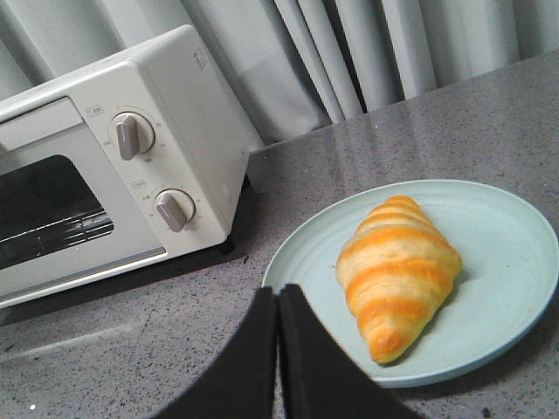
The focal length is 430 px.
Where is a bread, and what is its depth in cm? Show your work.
Position in the image: (398, 266)
Edges: (354, 315), (438, 231)
Apparent size = √((438 - 354)² + (315 - 231)²) = 119 px
True size ≈ 7.7 cm
Distance = focal length × true size / apparent size = 430 × 7.7 / 119 = 27.8 cm
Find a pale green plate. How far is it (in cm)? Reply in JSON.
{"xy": [505, 240], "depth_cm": 30.2}
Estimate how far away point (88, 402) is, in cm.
33.0
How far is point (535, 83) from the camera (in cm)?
51.1
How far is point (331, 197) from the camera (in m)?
0.46
